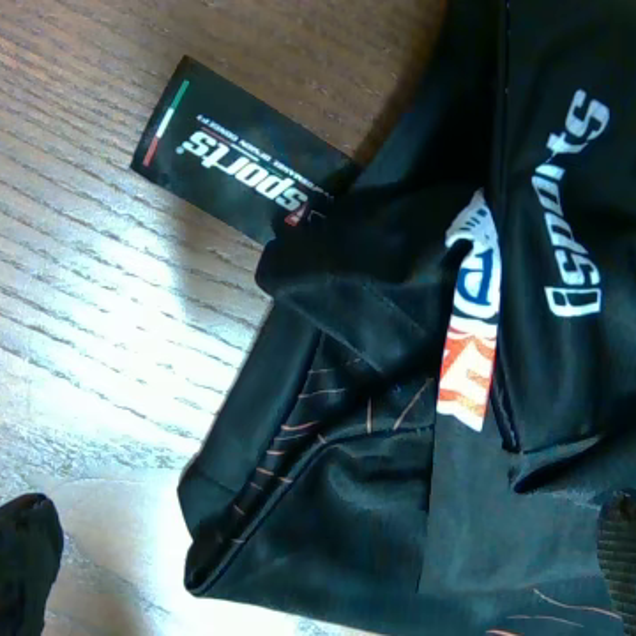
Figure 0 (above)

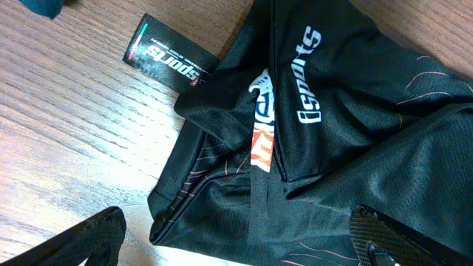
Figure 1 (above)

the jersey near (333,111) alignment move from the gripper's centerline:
0.058 m right; 0.021 m up.
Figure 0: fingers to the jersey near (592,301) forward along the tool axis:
0.061 m.
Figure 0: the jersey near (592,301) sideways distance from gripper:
0.067 m right.
